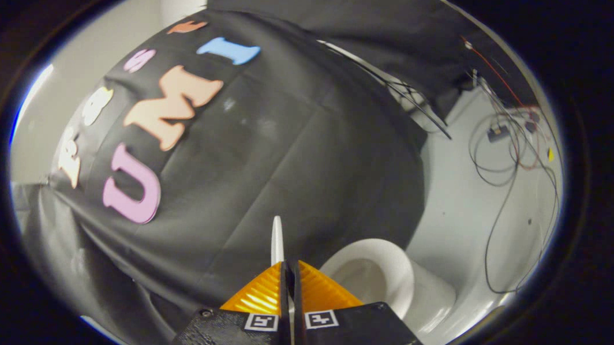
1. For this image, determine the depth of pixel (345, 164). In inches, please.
24.1 inches
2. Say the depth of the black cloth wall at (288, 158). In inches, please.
23.1 inches
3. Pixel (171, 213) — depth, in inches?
20.2 inches
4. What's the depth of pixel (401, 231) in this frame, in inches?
24.5 inches
